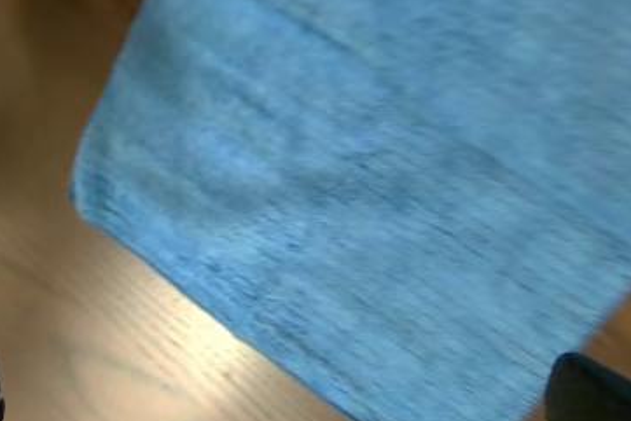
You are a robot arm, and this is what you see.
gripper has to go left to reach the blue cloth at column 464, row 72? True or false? false
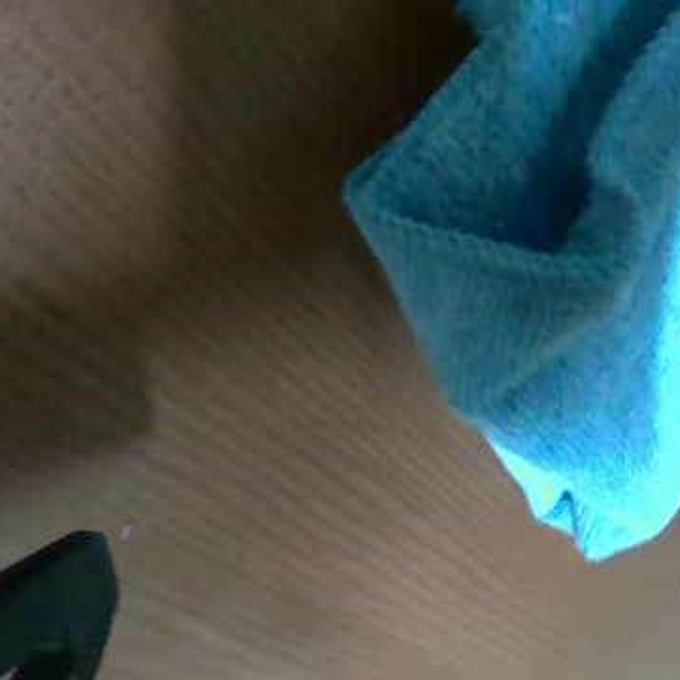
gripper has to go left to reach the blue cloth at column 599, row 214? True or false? false
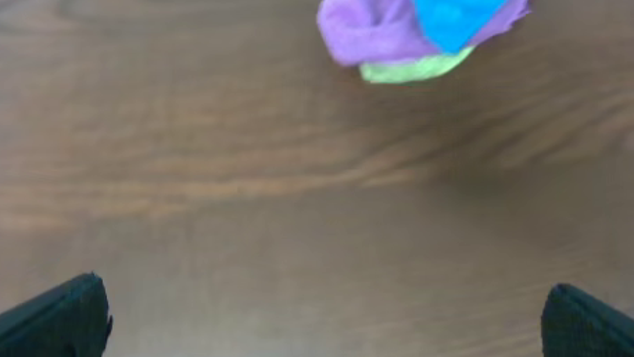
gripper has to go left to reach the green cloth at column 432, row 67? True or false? false
